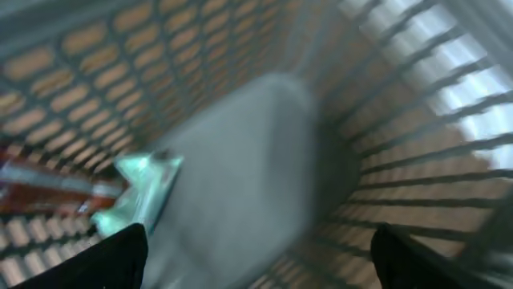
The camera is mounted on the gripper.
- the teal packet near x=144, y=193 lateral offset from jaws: 0.136 m to the left
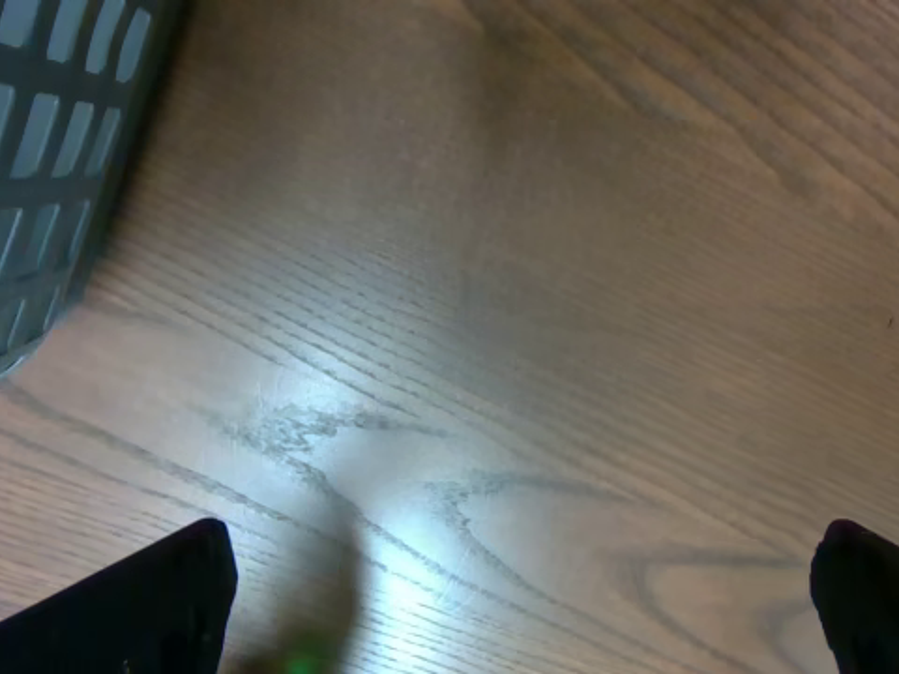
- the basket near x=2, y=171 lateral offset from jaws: 0.143 m to the left
